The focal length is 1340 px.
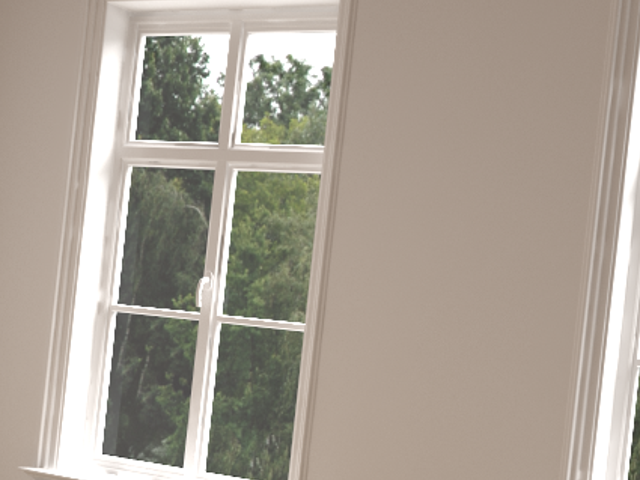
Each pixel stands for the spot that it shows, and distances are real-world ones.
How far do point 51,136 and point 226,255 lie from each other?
0.88 metres

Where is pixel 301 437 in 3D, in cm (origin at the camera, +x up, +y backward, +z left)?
(-69, -466, 6)

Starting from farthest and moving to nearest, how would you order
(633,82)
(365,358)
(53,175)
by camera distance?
1. (53,175)
2. (365,358)
3. (633,82)

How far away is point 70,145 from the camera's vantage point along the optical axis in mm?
5317

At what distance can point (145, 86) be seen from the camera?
544cm

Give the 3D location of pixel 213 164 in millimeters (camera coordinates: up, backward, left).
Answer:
(287, -5210, 411)

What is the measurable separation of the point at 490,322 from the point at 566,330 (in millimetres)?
266

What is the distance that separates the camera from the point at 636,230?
4.31m

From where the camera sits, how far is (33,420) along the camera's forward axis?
17.3ft

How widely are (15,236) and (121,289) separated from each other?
0.47 meters

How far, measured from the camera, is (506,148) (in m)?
4.39

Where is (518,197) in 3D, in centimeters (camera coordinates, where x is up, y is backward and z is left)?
(14, -435, -65)

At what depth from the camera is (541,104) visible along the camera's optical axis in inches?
171

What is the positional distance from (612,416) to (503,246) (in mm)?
655

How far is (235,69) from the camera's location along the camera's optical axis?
5.18 metres

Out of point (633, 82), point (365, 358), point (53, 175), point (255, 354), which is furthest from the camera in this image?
point (53, 175)

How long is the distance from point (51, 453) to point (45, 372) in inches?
12.6

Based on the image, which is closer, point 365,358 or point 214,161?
point 365,358

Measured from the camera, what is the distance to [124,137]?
17.8 feet

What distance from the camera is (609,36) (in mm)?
4251

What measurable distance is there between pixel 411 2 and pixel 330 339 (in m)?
1.19

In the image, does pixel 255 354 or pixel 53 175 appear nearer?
pixel 255 354
